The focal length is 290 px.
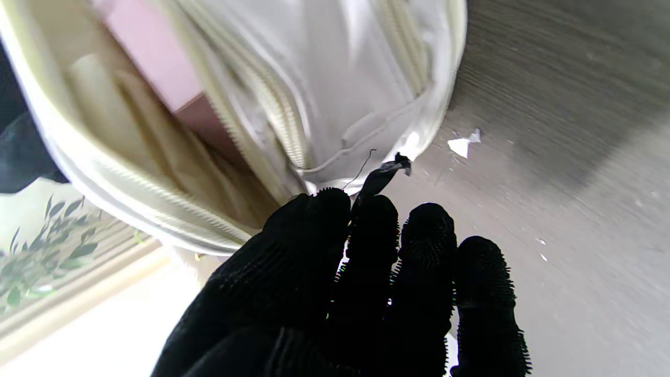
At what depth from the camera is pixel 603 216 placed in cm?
10.6

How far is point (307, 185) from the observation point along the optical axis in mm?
121

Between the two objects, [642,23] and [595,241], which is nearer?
[642,23]

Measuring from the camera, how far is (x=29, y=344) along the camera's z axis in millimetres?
503

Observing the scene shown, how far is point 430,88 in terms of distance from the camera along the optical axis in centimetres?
11.7

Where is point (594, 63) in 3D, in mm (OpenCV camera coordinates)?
(75, -39, 80)

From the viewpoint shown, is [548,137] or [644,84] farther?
[548,137]

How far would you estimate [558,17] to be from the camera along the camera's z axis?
8.0 centimetres

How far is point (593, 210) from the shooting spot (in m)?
0.108

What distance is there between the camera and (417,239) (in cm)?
9.6

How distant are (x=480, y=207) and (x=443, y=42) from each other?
98 millimetres

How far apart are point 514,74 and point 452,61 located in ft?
0.073

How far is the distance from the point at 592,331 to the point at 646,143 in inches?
4.87

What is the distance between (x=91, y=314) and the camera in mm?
531

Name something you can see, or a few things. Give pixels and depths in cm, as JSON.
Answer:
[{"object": "zip teeth", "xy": [296, 145], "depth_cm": 11.0}]

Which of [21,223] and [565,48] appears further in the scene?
[21,223]

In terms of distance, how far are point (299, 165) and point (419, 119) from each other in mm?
56

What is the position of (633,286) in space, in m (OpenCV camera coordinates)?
(0.125, 0.035, 0.114)
